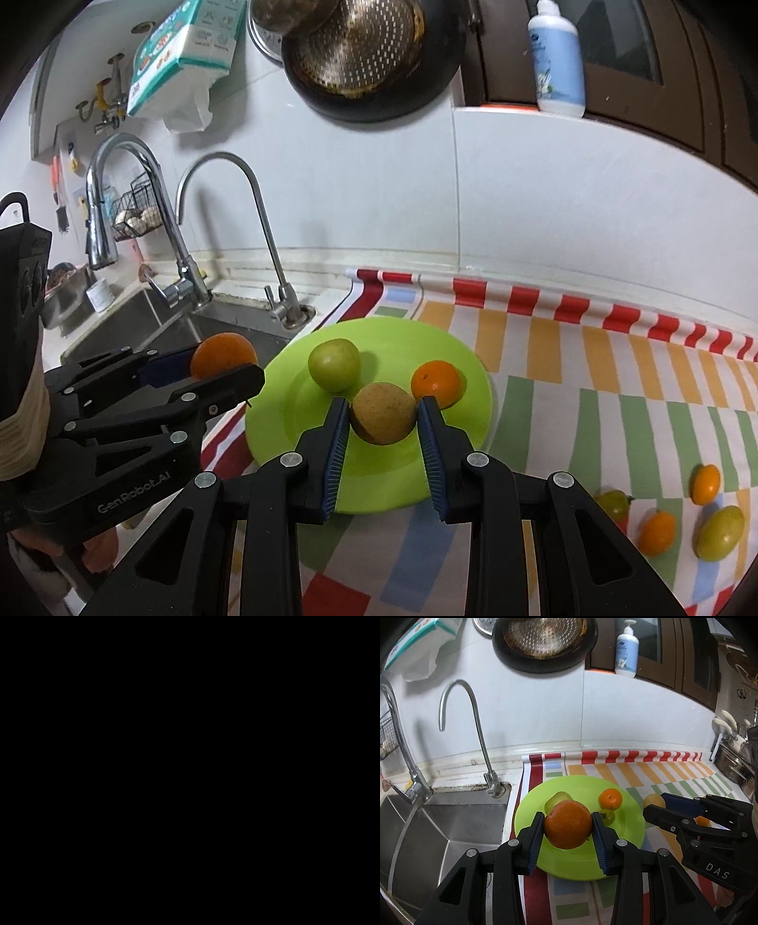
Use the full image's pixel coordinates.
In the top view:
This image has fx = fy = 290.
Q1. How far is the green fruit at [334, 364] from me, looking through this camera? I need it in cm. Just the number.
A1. 25.3

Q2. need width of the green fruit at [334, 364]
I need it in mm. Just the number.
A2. 50

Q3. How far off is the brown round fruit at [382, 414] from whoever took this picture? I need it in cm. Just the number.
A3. 11.0

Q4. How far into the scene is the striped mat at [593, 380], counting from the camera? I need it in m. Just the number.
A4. 0.244

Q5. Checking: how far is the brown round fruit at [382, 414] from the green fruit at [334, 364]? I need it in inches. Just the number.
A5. 5.8

